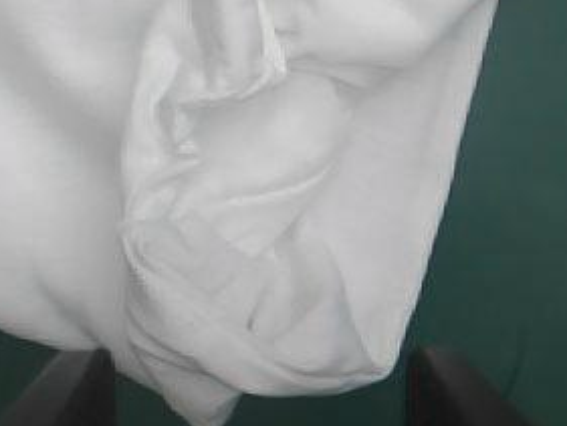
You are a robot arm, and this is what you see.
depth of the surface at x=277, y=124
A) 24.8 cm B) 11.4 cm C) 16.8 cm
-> A) 24.8 cm
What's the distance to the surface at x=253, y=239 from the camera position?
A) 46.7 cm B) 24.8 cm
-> B) 24.8 cm
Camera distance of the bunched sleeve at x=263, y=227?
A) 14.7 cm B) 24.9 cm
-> B) 24.9 cm
